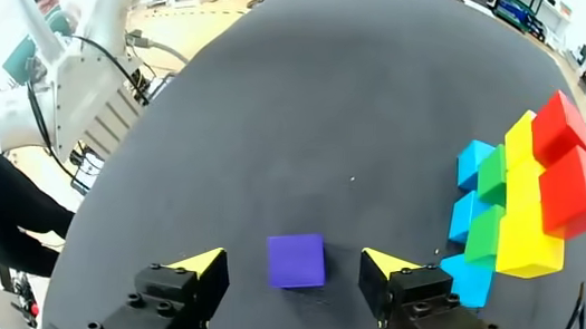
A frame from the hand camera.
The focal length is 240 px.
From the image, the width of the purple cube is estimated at 1.1 inches.
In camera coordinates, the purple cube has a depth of 4.8 inches.
